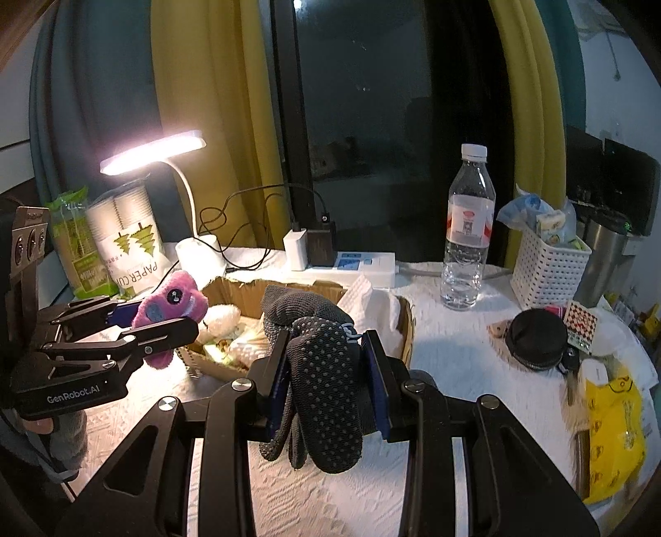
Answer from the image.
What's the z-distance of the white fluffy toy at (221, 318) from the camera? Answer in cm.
27.4 cm.

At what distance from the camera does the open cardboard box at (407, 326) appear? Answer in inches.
9.5 in.

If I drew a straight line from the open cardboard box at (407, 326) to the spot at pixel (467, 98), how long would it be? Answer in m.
0.835 m.

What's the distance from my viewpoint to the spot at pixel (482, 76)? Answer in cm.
56.5 cm.

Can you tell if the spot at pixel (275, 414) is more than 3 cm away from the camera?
Yes.

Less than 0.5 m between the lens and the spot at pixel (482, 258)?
Yes.

